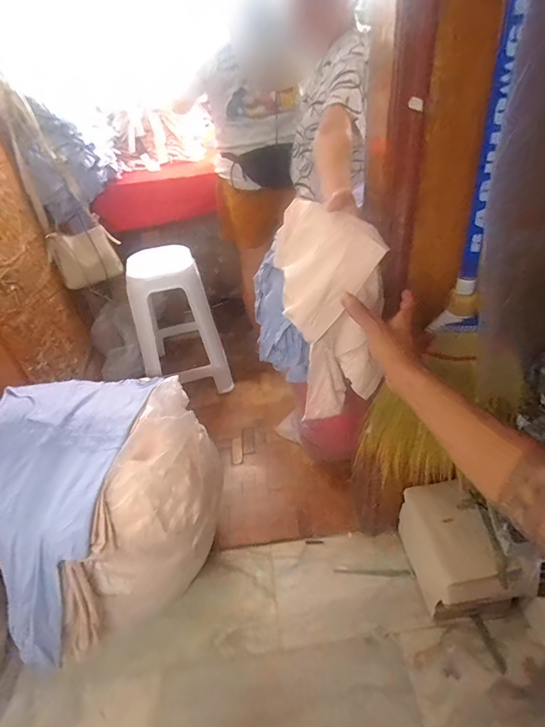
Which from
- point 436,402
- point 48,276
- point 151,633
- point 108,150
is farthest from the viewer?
point 108,150

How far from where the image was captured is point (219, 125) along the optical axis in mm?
1375

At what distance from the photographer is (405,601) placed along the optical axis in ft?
3.428

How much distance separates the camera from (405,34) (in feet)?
1.602

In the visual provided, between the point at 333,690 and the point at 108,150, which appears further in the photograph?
the point at 108,150

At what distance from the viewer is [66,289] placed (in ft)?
5.305

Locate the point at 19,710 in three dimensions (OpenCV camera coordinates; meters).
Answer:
(-0.603, 0.825, 0.916)

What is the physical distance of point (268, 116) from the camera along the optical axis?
1.299m

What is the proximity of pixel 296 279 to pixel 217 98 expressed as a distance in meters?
0.986

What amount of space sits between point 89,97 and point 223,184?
870 millimetres

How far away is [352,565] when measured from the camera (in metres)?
1.145

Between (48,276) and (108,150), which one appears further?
(108,150)

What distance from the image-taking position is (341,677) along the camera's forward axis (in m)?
0.933

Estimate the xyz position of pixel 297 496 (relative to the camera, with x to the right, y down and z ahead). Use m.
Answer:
(0.088, 0.463, 1.340)

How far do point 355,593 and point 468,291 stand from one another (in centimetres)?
88.8

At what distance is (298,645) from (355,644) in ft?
0.479

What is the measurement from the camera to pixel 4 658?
0.944 m

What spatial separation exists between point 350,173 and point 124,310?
1322mm

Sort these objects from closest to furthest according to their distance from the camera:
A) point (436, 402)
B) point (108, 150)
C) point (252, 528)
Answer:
point (436, 402), point (252, 528), point (108, 150)

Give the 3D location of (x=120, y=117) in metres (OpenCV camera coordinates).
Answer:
(-0.686, -1.105, 1.733)

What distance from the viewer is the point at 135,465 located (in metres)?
0.860

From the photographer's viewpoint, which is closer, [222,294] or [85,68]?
[85,68]

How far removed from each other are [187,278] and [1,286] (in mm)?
635
